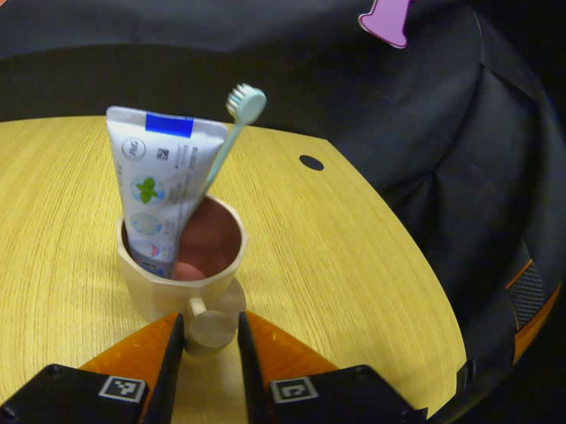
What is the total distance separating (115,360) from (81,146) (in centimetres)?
40.1

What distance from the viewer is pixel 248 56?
354 millimetres

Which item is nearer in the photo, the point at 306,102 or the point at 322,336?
the point at 322,336

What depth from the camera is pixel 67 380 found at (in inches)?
1.50

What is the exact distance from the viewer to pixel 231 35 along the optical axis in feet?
1.032

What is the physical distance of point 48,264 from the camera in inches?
6.66

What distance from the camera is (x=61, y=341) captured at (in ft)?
0.417

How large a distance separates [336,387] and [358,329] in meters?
0.291

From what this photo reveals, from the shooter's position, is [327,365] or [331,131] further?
[331,131]

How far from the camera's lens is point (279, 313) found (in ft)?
0.899

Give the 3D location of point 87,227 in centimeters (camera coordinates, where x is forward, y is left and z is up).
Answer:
(22.2, 22.5, -2.0)

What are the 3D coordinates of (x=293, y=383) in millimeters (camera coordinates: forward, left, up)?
(64, -9, -64)

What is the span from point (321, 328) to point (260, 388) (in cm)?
25.2

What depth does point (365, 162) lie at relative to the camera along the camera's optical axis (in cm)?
58.5

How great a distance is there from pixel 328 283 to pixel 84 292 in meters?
0.311

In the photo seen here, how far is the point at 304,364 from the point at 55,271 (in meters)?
0.258

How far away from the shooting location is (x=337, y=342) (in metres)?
0.282

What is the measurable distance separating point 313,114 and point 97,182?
1.399 feet

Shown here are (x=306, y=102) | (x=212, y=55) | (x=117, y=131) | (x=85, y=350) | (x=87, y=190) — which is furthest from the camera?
(x=306, y=102)

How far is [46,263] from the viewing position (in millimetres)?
168

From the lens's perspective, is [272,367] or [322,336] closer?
[272,367]

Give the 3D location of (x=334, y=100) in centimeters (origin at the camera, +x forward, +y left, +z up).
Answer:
(45.6, -12.0, 25.2)

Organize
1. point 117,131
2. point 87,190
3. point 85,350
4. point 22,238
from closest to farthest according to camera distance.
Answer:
point 117,131
point 85,350
point 22,238
point 87,190
